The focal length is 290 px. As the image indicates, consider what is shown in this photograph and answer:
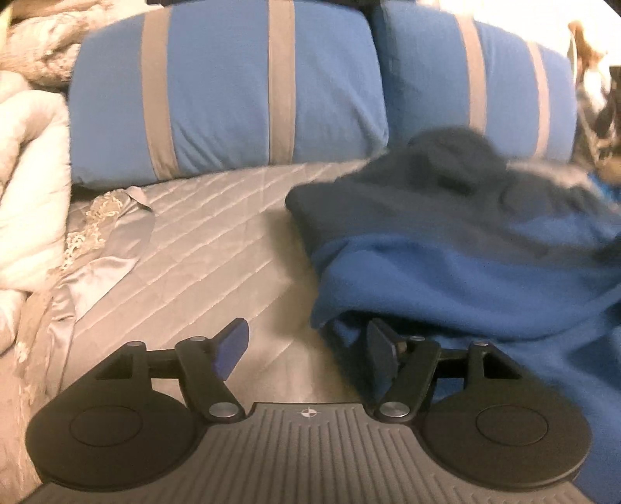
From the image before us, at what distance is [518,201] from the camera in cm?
33.8

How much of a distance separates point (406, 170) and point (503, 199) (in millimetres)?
163

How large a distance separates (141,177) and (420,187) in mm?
415

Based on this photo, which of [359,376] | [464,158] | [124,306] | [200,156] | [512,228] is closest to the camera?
[359,376]

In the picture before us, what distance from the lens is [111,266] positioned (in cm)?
29.0

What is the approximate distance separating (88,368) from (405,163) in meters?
0.417

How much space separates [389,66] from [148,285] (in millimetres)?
497

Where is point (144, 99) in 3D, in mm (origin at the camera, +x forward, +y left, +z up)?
(328, 247, 240)

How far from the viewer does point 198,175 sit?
0.442m

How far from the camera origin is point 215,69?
0.342 metres

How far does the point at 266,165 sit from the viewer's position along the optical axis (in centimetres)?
46.0

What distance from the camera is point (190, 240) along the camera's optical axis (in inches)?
13.10

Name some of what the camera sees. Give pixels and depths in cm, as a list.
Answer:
- striped pillows (225,97): 36.5 cm
- quilted bed cover (202,248): 32.1 cm

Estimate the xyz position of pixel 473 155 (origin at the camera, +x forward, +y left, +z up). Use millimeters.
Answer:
(358, -243, 155)

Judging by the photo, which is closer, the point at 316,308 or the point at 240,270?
the point at 316,308

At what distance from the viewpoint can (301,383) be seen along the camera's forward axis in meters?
0.201

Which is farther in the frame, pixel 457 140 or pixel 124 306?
pixel 457 140

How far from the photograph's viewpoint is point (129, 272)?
0.292 m
